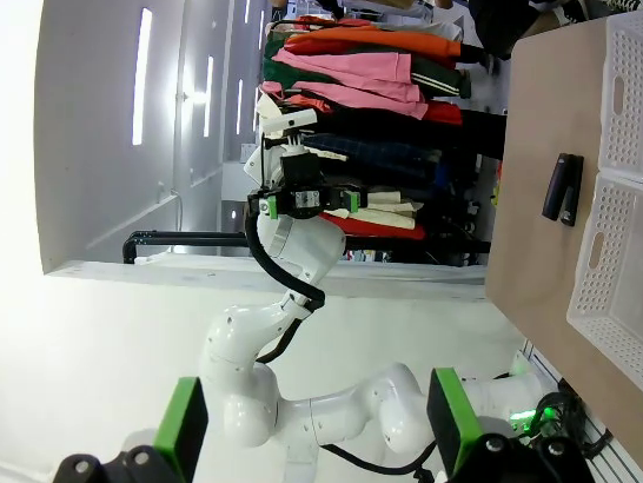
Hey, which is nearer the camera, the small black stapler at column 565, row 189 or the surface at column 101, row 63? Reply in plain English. Comparing the small black stapler at column 565, row 189 and the surface at column 101, row 63, the smaller distance from the camera belongs to the small black stapler at column 565, row 189.
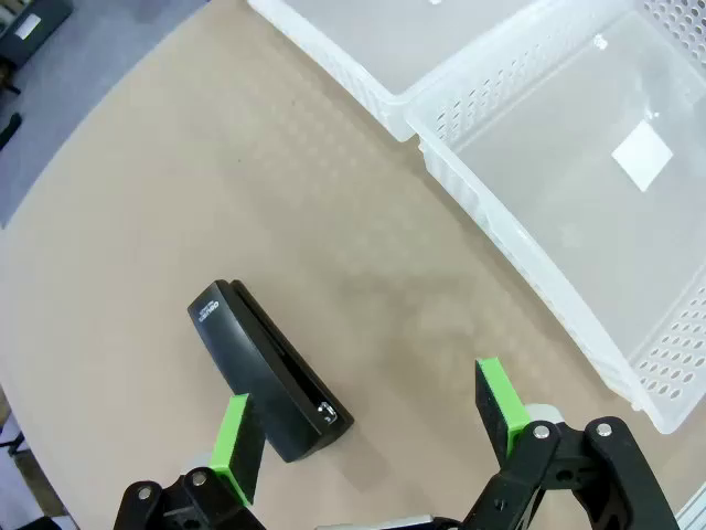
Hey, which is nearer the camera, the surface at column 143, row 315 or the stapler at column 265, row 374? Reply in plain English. Comparing the surface at column 143, row 315 and the stapler at column 265, row 374, the smaller distance from the camera belongs to the stapler at column 265, row 374.
